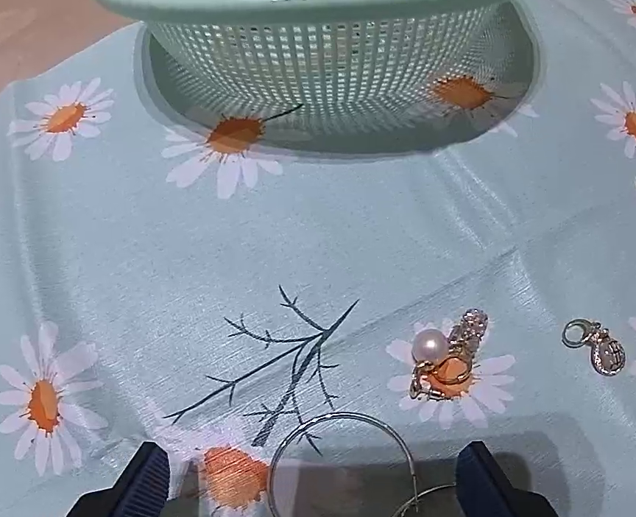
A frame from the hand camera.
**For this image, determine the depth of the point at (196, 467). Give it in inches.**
In camera coordinates, the point at (196, 467) has a depth of 4.9 inches.

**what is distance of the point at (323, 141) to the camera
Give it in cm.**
The z-distance from the camera to the point at (323, 141) is 18.2 centimeters.

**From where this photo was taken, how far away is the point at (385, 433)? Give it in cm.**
From where the picture was taken, the point at (385, 433) is about 12.7 centimeters away.

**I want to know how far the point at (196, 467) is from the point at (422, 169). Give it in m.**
From the point at (196, 467) to the point at (422, 169) it is 0.135 meters.

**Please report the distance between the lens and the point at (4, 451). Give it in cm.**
The point at (4, 451) is at a depth of 12.9 centimeters.

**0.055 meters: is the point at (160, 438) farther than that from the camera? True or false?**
true

